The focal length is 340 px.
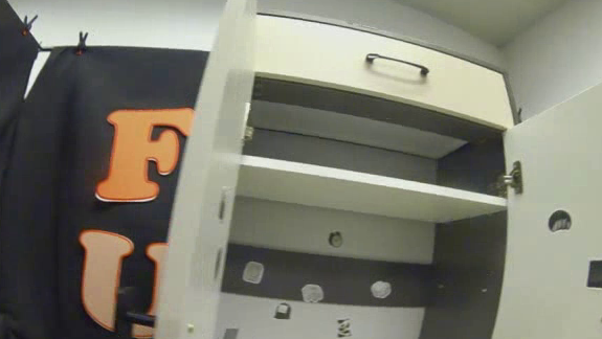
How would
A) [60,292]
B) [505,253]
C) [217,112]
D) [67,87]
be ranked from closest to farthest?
[217,112] < [505,253] < [60,292] < [67,87]

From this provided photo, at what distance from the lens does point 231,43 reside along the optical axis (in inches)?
3.73

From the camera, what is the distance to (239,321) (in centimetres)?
28.6

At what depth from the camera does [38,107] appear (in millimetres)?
314

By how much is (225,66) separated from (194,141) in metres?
0.028

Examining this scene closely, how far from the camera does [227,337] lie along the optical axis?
0.279 m

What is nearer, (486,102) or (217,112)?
(217,112)

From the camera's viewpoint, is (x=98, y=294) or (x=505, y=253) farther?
(x=98, y=294)

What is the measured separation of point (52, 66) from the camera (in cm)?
34.5

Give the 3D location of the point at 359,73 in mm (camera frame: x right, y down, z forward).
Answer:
(42, -76, 224)

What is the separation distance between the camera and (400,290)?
0.314 m

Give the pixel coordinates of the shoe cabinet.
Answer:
(356, 183)

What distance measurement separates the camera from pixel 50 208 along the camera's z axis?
0.287 m

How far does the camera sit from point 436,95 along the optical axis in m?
0.228

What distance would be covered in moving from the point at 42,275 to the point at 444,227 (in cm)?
43.1

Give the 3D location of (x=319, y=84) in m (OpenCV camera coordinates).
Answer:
(0.014, -0.065, 0.219)

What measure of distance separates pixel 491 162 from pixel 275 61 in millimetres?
192

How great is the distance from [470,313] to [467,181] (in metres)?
0.130
